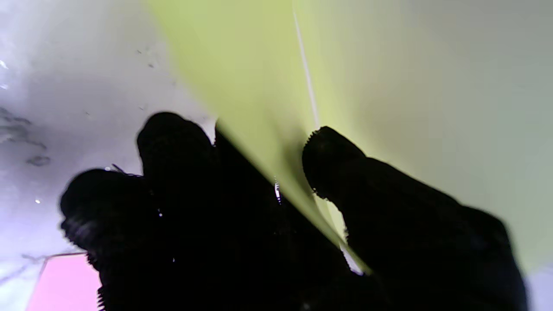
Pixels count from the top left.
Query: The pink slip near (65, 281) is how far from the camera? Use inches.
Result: Approx. 5.1 inches.
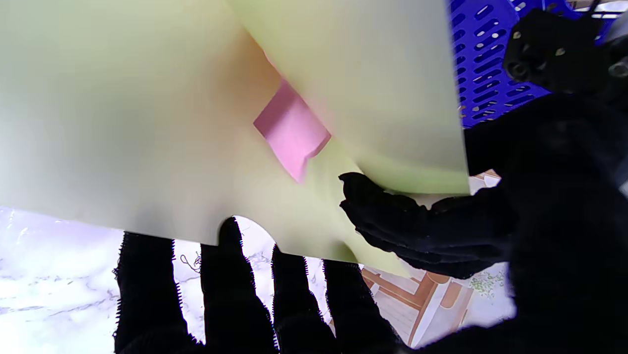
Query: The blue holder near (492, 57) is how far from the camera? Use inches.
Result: Approx. 15.6 inches.
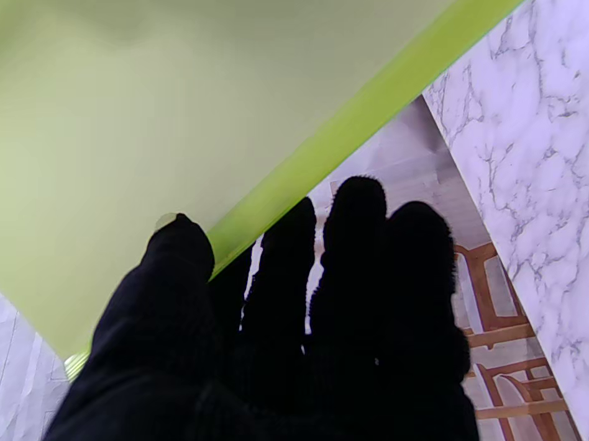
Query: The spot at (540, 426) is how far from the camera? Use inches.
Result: Approx. 18.3 inches.
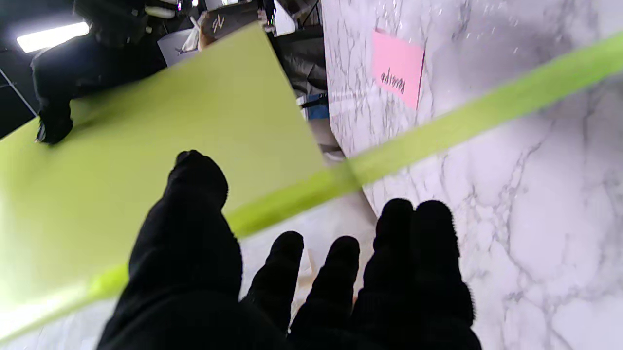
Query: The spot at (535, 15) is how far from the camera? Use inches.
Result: Approx. 7.0 inches.
